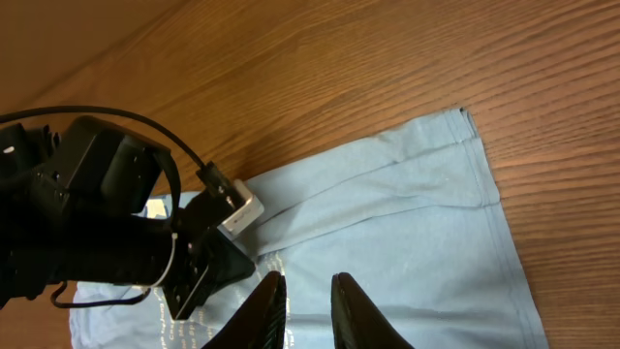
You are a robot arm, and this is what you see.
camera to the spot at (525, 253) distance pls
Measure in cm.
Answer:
27.4 cm
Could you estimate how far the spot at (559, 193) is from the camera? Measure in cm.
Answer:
26.6 cm
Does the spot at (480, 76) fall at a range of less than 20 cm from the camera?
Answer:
nope
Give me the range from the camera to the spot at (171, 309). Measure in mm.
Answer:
286 mm
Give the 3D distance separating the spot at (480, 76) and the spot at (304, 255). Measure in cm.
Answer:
26.5 cm
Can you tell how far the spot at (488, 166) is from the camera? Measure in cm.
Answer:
29.3 cm
